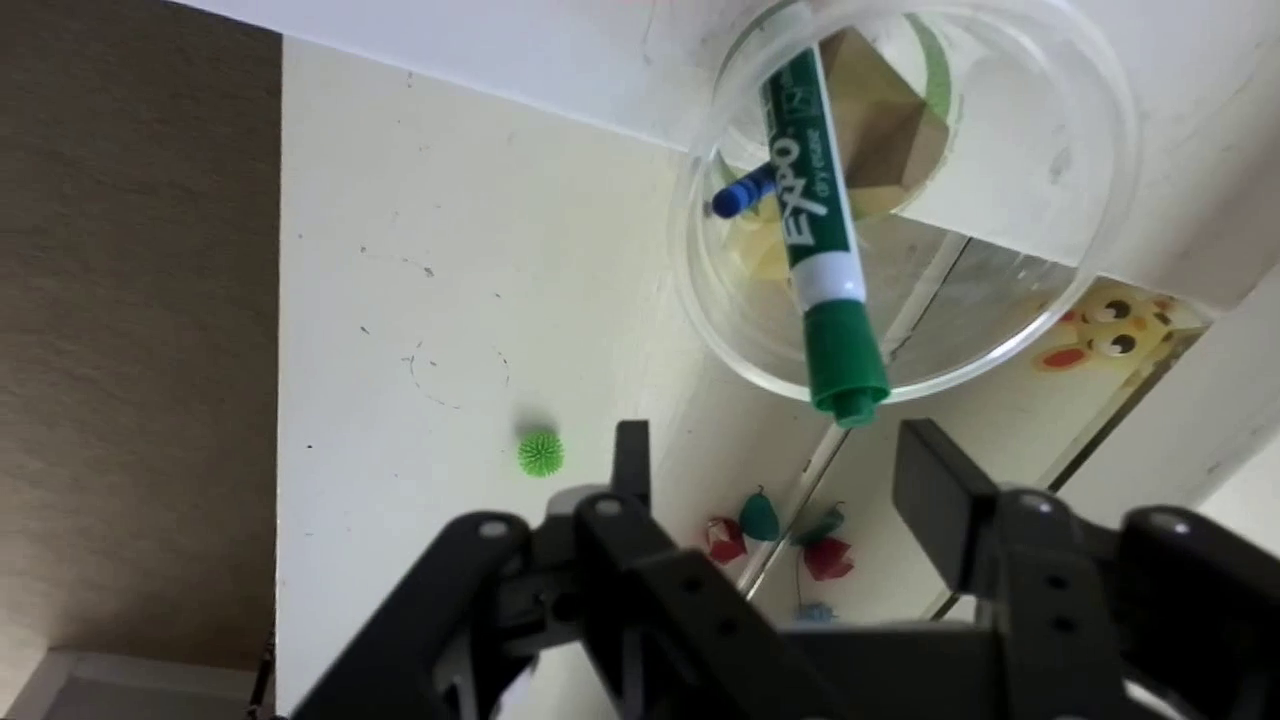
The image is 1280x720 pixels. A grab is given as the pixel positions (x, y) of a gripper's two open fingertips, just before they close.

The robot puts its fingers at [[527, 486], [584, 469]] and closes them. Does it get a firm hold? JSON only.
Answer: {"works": false, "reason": "misses"}

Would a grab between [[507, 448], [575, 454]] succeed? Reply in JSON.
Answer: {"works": true}

